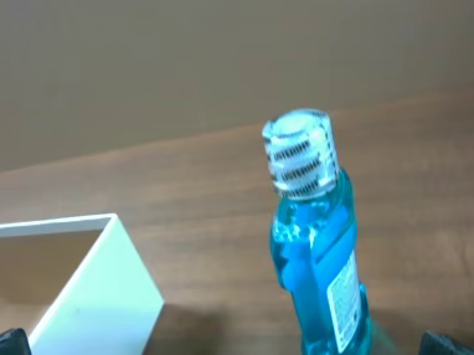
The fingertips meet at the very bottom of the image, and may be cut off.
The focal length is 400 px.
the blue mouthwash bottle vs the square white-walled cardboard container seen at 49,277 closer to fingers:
The blue mouthwash bottle
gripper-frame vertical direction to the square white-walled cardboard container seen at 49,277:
Down
